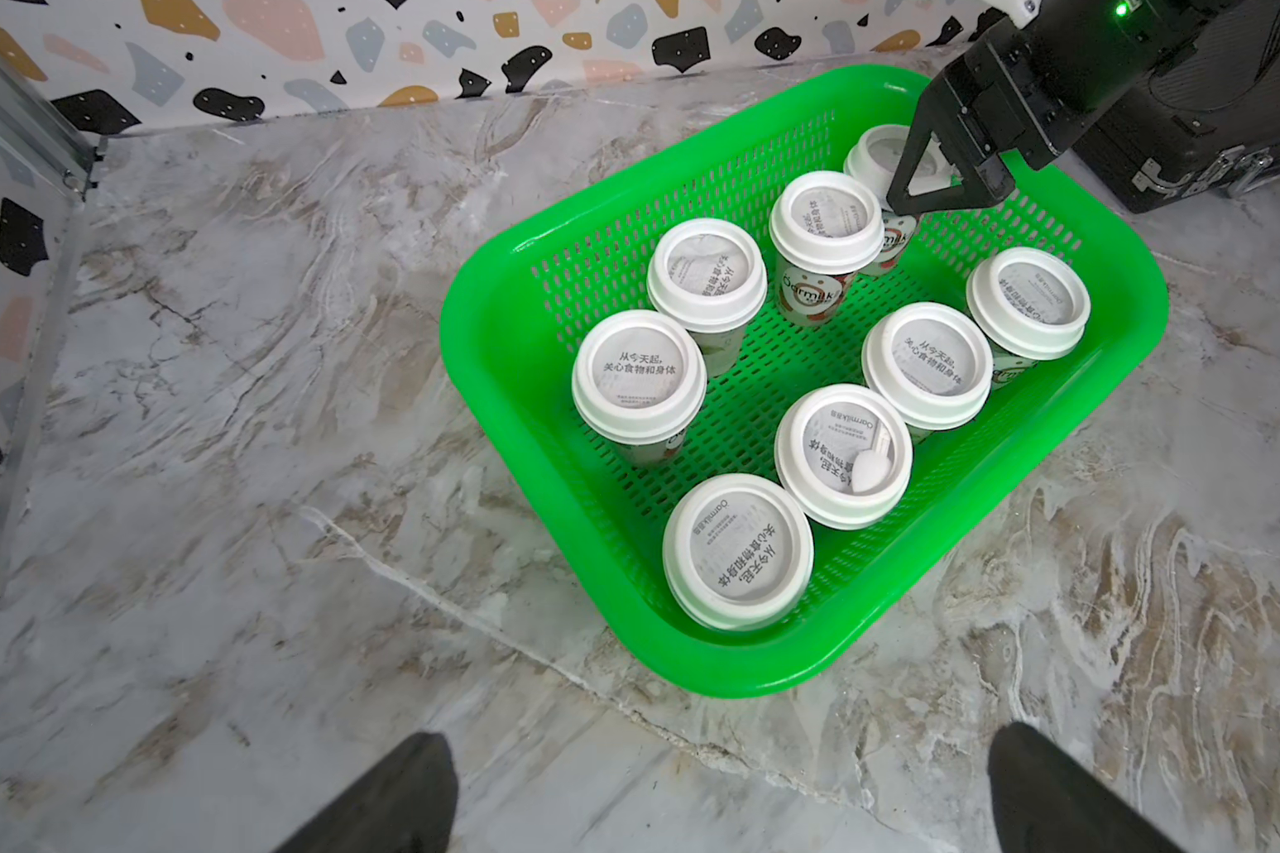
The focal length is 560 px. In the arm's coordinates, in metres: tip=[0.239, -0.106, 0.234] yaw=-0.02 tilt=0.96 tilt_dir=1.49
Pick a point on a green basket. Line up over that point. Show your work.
Green basket: at (735, 675)
Where the gripper would land: (683, 756)
Offset right in the picture ~ 0.016 m
Offset up in the picture ~ 0.027 m
Picture right, in the arm's axes = (cos(yaw), sin(yaw)) = (cos(-0.02), sin(-0.02)) = (1.000, -0.020)
Picture up, in the arm's axes = (-sin(yaw), cos(yaw)) = (0.020, 1.000)
Move = offset right * picture right + offset up * picture up = 0.016 * (1.000, -0.020) + 0.027 * (0.020, 1.000) = (0.017, 0.027) m
Target = tip + move = (0.239, -0.106) + (0.017, 0.027) = (0.256, -0.079) m
Length of the move = sqrt(0.017**2 + 0.027**2) = 0.032 m
Lined up to begin with (within 0.02 m)? 0.032 >= 0.02, so no
